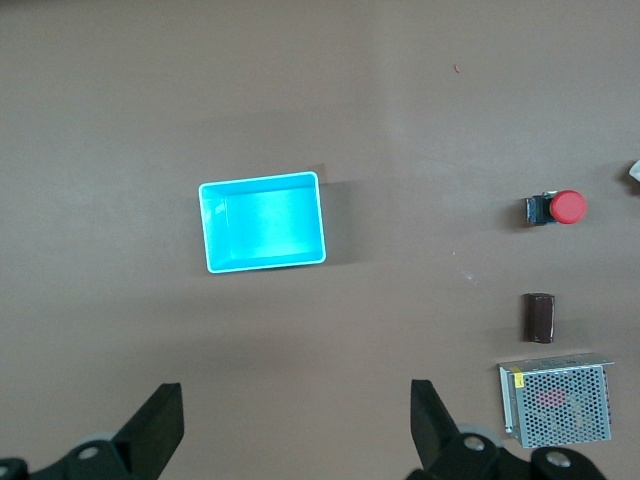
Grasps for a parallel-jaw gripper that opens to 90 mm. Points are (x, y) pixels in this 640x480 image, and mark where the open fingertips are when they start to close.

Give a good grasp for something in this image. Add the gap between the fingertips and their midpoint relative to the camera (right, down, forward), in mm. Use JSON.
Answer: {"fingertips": [[260, 172], [263, 194]], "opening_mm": 27, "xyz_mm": [-76, -76, 482]}

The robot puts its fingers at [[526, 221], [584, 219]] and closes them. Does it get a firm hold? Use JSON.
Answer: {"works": true}

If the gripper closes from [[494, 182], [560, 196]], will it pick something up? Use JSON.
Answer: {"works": false, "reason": "finger_hits_object"}

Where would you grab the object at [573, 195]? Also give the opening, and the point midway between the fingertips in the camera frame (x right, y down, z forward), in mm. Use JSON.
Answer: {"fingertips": [[553, 184], [556, 232]], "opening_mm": 58, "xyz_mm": [281, -43, 466]}

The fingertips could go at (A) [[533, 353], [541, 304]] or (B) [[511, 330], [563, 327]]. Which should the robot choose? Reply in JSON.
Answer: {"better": "B", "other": "finger_hits_object"}

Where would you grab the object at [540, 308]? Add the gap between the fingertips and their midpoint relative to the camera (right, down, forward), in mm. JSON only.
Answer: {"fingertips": [[517, 319], [558, 313]], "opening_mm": 54, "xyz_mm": [284, 95, 509]}

